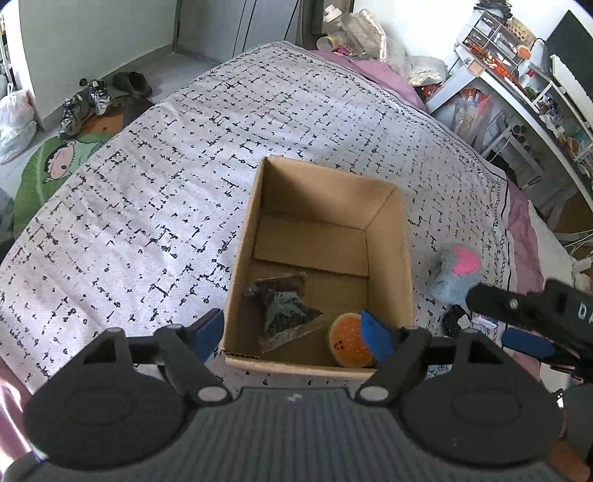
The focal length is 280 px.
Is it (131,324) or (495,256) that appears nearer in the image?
(131,324)

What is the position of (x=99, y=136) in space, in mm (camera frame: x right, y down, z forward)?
(-781, -443, 843)

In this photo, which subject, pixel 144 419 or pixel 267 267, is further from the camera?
pixel 267 267

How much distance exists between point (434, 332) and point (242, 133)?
41.0 cm

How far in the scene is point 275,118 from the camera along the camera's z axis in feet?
1.45

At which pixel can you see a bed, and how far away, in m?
[185,177], 0.342 m

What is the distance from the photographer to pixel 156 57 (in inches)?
45.20

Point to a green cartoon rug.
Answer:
(48, 174)

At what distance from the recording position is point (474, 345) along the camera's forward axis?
7.7 cm

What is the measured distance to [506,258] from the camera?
45.8cm

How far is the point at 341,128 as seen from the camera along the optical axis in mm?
479

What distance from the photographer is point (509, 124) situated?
746mm

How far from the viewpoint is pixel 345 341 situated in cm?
25.5

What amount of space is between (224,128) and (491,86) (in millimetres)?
686

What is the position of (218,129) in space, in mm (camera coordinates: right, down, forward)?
(-118, -185, 397)

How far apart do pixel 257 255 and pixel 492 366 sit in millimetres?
271

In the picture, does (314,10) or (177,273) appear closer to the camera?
(177,273)

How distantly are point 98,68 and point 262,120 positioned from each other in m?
1.17

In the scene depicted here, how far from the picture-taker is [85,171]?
28.9cm
